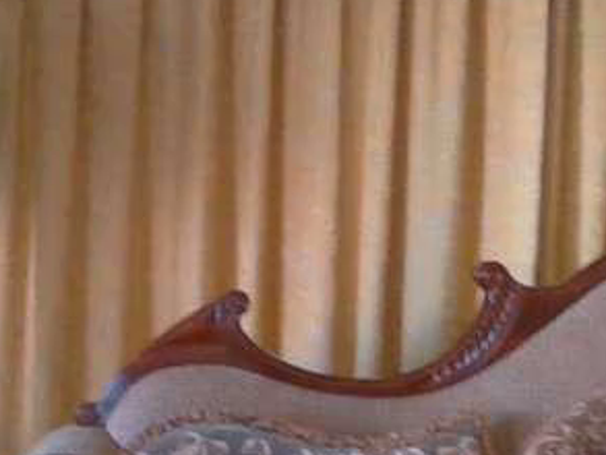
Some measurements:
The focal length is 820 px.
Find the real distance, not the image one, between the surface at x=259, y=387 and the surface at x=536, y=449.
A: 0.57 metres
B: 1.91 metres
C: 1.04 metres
A: 0.57 metres

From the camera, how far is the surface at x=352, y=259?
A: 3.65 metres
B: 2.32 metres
B: 2.32 metres

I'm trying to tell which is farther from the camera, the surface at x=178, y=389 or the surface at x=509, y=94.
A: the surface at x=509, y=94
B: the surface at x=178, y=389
A: the surface at x=509, y=94

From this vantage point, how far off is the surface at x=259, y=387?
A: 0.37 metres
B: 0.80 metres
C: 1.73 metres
C: 1.73 metres

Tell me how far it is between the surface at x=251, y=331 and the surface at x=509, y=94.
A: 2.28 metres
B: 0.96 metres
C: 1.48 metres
B: 0.96 metres

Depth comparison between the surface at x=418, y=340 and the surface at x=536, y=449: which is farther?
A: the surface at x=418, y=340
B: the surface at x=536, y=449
A: the surface at x=418, y=340

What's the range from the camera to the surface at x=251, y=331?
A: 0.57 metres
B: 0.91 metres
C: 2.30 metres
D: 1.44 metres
C: 2.30 metres

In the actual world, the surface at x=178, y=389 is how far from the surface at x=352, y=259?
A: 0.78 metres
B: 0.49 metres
A: 0.78 metres

